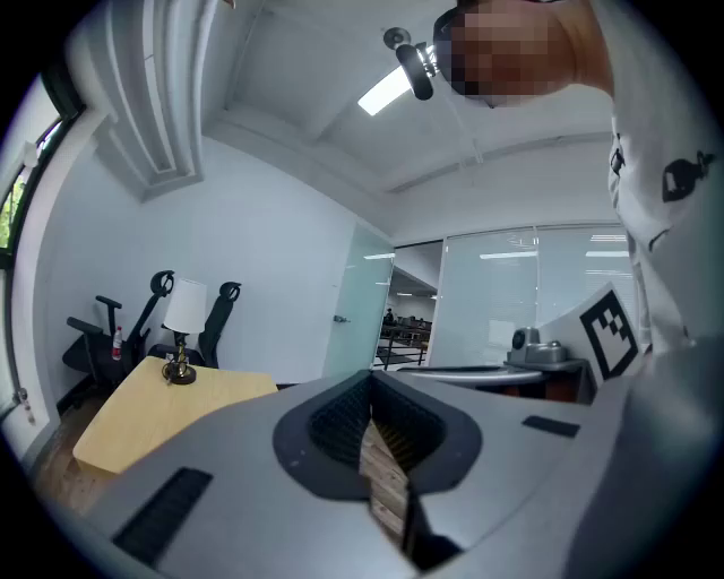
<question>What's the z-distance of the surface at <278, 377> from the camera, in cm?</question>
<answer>The camera is 168.8 cm from the surface at <278, 377>.</answer>
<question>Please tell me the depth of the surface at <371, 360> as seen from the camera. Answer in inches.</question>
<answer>It's about 100.6 in away.</answer>
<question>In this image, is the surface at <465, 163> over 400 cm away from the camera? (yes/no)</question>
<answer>no</answer>
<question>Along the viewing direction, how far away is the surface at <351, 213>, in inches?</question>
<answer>Maybe 90.0 in.</answer>
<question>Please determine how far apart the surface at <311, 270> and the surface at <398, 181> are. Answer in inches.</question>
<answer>The distance is about 79.3 in.</answer>
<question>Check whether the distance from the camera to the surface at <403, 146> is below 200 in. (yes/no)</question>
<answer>yes</answer>
